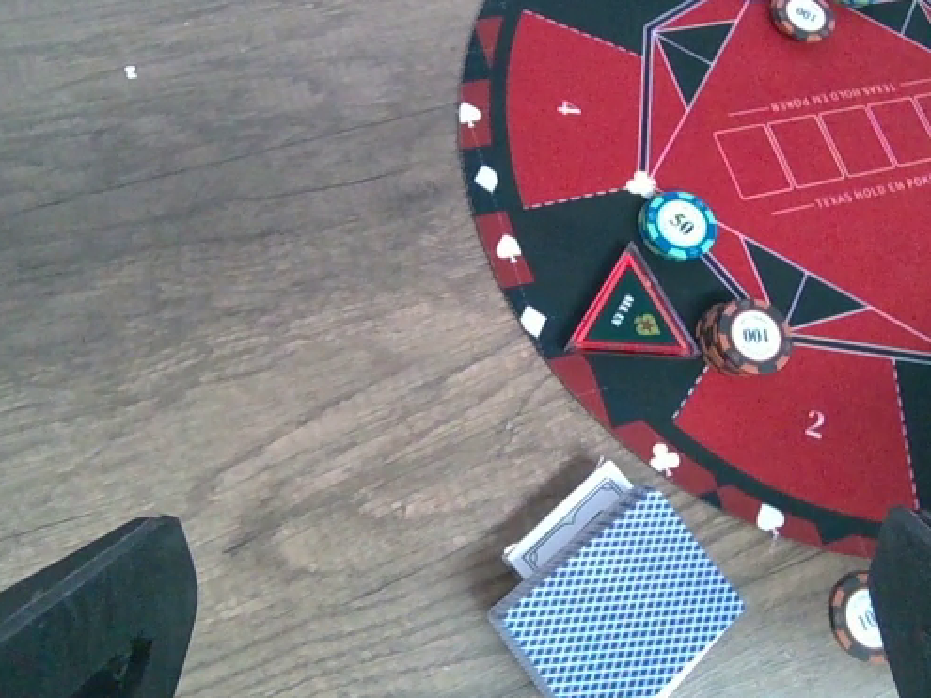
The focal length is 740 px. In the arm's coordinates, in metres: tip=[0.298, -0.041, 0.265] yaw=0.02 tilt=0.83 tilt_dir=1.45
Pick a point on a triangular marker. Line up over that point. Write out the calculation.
Triangular marker: pixel (631, 318)
Spot straight below the gripper: (443, 581)
Gap right in the image ≈ 0.092 m
Gap up in the image ≈ 0.127 m
Image right, in the arm's axes = (cos(yaw), sin(yaw)) = (cos(0.02), sin(0.02)) = (1.000, 0.020)
Image up, in the arm's axes = (-sin(yaw), cos(yaw)) = (-0.020, 1.000)
Move = gap right × image right + gap up × image up = 0.092 × (1.000, 0.020) + 0.127 × (-0.020, 1.000) = (0.089, 0.129) m
Goal = tip + move = (0.298, -0.041) + (0.089, 0.129) = (0.387, 0.088) m
Distance to move = √(0.089² + 0.129²) = 0.157 m
Lined up before moving (within 0.02 m)? 0.157 ≥ 0.02, so no
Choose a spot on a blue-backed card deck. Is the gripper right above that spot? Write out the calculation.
Blue-backed card deck: pixel (606, 625)
Spot straight below the gripper: (443, 581)
Gap right in the image ≈ 0.065 m
Gap up in the image ≈ -0.017 m
Image right, in the arm's axes = (cos(yaw), sin(yaw)) = (cos(0.02), sin(0.02)) = (1.000, 0.020)
Image up, in the arm's axes = (-sin(yaw), cos(yaw)) = (-0.020, 1.000)
Move = gap right × image right + gap up × image up = 0.065 × (1.000, 0.020) + (-0.017) × (-0.020, 1.000) = (0.065, -0.016) m
Goal = tip + move = (0.298, -0.041) + (0.065, -0.016) = (0.363, -0.057) m
Distance to move = √(0.065² + (-0.016)²) = 0.067 m
Lined up (within 0.02 m)? 0.067 ≥ 0.02, so no
